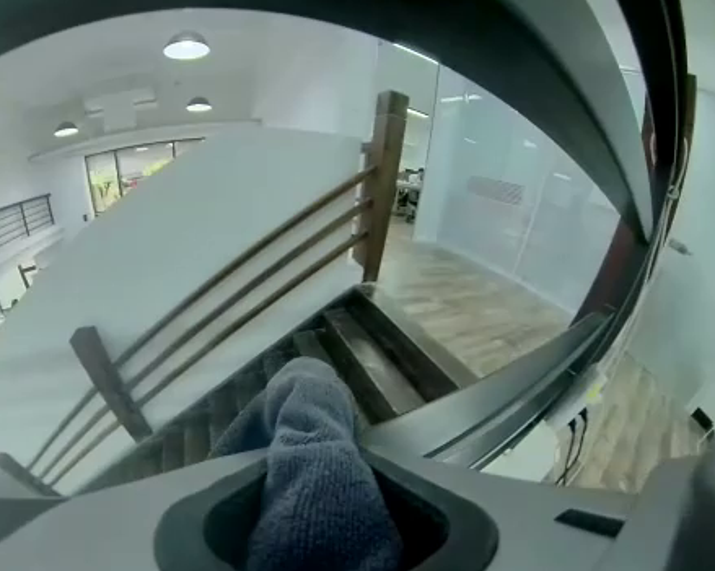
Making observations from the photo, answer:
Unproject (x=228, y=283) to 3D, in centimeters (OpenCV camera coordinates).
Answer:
(-75.9, -2.8, 134.3)

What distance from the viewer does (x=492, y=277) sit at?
8.168 feet

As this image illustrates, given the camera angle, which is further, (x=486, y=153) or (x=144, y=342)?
(x=486, y=153)

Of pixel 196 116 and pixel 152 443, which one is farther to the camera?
pixel 196 116

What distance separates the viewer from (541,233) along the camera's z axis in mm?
2272

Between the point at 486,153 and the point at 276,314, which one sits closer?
the point at 276,314

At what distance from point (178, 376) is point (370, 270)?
1.563 meters

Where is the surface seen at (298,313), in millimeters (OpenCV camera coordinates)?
(-397, 184, 1629)

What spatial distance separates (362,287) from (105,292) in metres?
1.632

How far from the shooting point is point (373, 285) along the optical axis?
1743 millimetres

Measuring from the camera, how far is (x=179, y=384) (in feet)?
4.556

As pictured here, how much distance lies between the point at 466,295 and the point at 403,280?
514 mm

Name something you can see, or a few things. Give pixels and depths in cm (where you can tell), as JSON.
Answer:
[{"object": "grey cloth", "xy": [316, 501]}, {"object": "stairs", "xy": [377, 345], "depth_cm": 138.3}]

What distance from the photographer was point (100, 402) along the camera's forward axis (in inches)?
42.28

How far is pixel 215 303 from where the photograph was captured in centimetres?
134.1

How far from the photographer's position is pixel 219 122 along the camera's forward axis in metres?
4.775

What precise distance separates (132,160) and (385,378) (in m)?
7.217

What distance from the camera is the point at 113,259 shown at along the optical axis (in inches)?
38.19
